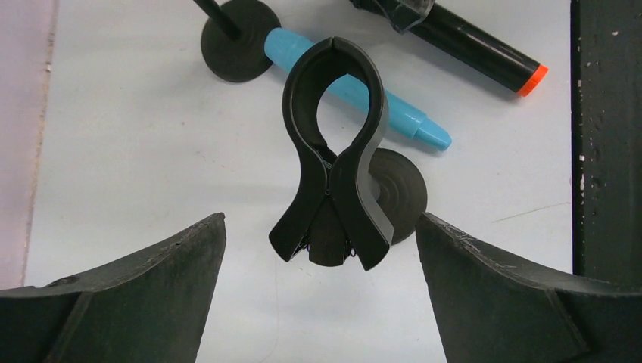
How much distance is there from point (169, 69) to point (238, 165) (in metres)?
0.177

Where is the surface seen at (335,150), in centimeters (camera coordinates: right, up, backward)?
(1.4, 3.7, -38.2)

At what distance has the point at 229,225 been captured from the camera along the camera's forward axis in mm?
406

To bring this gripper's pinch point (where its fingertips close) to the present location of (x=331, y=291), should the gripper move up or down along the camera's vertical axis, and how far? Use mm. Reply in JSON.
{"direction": "down", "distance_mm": 105}

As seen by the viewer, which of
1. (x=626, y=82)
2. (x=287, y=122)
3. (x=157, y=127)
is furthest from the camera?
(x=157, y=127)

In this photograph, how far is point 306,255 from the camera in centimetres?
37.9

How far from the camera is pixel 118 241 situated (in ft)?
1.455

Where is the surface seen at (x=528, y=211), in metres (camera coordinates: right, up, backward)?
(0.208, -0.030, -0.329)

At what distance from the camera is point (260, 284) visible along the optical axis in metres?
0.389

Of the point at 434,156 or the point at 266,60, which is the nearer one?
the point at 434,156

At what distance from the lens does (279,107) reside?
1.326 feet

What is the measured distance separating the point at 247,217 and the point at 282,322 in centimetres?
13.0

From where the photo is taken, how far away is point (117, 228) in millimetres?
446

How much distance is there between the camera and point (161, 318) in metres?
0.090

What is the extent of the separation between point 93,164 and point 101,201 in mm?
57

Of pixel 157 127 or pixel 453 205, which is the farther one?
pixel 157 127

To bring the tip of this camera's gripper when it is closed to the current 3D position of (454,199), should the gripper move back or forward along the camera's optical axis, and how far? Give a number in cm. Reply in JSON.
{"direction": "forward", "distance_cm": 19.7}

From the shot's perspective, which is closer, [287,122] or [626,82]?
[287,122]

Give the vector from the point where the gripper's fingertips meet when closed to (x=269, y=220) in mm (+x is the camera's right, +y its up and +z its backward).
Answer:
(-64, -27, -244)

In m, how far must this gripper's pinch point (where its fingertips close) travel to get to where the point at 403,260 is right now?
0.232

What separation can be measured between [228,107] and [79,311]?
38.9cm

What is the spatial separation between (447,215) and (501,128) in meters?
0.107

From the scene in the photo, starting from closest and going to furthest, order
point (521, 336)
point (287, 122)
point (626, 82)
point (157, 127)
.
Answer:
point (521, 336)
point (287, 122)
point (626, 82)
point (157, 127)

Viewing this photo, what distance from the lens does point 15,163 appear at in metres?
0.480

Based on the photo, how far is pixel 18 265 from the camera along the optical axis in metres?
0.484

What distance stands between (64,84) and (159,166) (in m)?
0.226

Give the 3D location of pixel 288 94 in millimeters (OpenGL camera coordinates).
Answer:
(-15, 37, -140)
